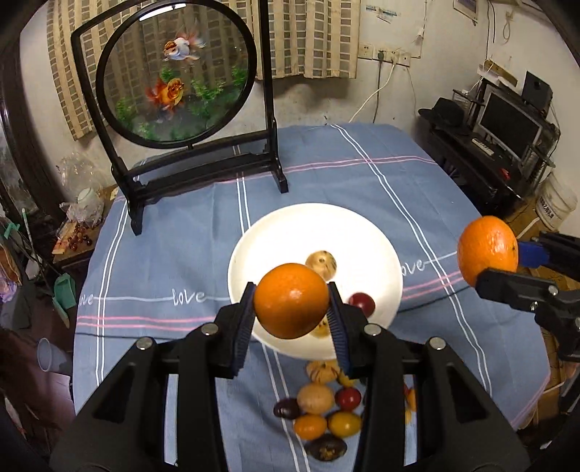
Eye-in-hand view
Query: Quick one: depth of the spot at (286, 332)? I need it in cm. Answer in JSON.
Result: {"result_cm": 9.7}
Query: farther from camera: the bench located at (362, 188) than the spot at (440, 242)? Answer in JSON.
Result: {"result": true}
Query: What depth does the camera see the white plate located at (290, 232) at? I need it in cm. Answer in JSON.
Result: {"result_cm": 37.7}
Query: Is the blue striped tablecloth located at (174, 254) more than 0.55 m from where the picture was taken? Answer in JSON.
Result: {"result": false}
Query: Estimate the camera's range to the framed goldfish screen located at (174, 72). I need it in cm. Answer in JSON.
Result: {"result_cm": 27.2}
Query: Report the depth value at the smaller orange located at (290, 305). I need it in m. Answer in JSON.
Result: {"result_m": 0.095}
